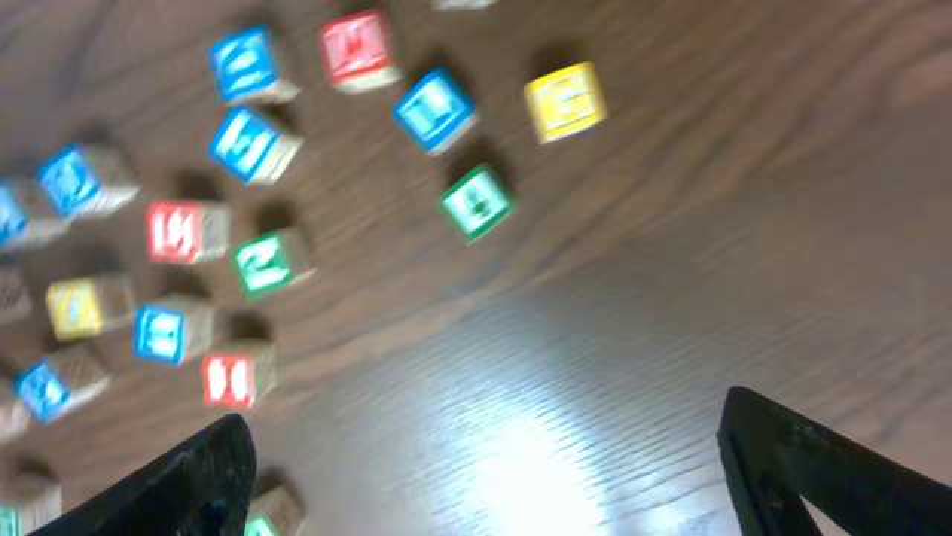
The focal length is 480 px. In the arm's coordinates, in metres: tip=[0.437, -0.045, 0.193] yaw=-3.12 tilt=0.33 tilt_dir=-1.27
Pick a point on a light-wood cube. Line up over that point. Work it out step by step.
Light-wood cube: pixel (91, 302)
Where the gripper would land: (505, 288)
Error right in the image ≈ -0.245 m
Error up in the image ≈ -0.010 m
Image right, in the arm's axes = (cos(yaw), sin(yaw)) = (cos(-3.12), sin(-3.12)) = (-1.000, -0.022)
Image up, in the arm's axes = (-sin(yaw), cos(yaw)) = (0.022, -1.000)
Move = error right · image right + error up · image up = -0.245 · (-1.000, -0.022) + (-0.010) · (0.022, -1.000) = (0.245, 0.015) m
New position = tip + move = (0.437, -0.045) + (0.245, 0.015) = (0.682, -0.030) m
Length of the move = √(0.245² + 0.015²) = 0.245 m
Already lined up (within 0.02 m)? 0.245 ≥ 0.02, so no
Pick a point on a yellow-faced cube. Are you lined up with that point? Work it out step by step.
Yellow-faced cube: pixel (563, 96)
Where the gripper would land: (505, 288)
Error right in the image ≈ 0.029 m
Error up in the image ≈ 0.103 m
Image right, in the arm's axes = (cos(yaw), sin(yaw)) = (cos(-3.12), sin(-3.12)) = (-1.000, -0.022)
Image up, in the arm's axes = (-sin(yaw), cos(yaw)) = (0.022, -1.000)
Move = error right · image right + error up · image up = 0.029 · (-1.000, -0.022) + 0.103 · (0.022, -1.000) = (-0.027, -0.104) m
New position = tip + move = (0.437, -0.045) + (-0.027, -0.104) = (0.410, -0.149) m
Length of the move = √((-0.027)² + (-0.104)²) = 0.107 m
Lined up (within 0.02 m)? 0.107 ≥ 0.02, so no
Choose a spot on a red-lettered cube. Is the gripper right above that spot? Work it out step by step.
Red-lettered cube: pixel (354, 42)
Where the gripper would land: (505, 288)
Error right in the image ≈ -0.077 m
Error up in the image ≈ 0.132 m
Image right, in the arm's axes = (cos(yaw), sin(yaw)) = (cos(-3.12), sin(-3.12)) = (-1.000, -0.022)
Image up, in the arm's axes = (-sin(yaw), cos(yaw)) = (0.022, -1.000)
Move = error right · image right + error up · image up = -0.077 · (-1.000, -0.022) + 0.132 · (0.022, -1.000) = (0.080, -0.130) m
New position = tip + move = (0.437, -0.045) + (0.080, -0.130) = (0.517, -0.175) m
Length of the move = √(0.080² + (-0.130)²) = 0.153 m
Lined up (within 0.02 m)? 0.153 ≥ 0.02, so no
